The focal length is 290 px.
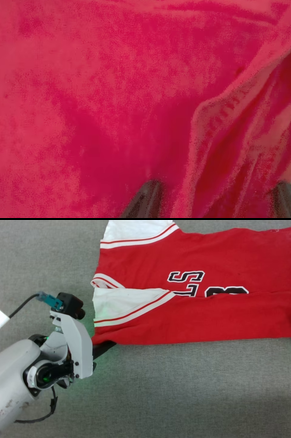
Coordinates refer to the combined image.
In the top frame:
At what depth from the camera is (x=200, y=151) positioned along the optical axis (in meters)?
0.089

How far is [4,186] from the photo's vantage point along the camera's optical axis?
0.110 meters

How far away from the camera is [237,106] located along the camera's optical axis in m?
0.086

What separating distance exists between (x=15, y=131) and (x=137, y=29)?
0.180ft

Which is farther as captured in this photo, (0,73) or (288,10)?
(0,73)

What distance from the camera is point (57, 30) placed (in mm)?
111

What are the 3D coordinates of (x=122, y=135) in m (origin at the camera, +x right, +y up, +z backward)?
(-0.007, -0.009, -0.101)

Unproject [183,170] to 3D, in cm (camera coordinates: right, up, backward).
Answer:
(1.2, -2.0, -9.3)

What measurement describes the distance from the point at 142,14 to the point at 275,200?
0.244 feet

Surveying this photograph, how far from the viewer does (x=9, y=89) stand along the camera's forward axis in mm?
115

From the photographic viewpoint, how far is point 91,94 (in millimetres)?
106

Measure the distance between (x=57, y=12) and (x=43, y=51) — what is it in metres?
0.014

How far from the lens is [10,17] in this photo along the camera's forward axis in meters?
0.117

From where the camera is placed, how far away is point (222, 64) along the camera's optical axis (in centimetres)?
9.2

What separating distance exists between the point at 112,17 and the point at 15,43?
0.120ft
